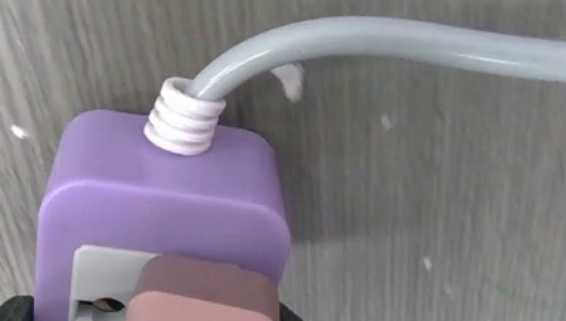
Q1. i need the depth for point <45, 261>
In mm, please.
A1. Around 112 millimetres.

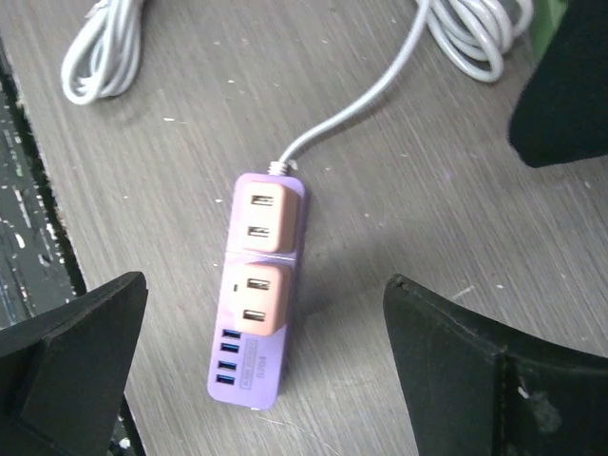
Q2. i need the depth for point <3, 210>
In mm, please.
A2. Around 327 millimetres.

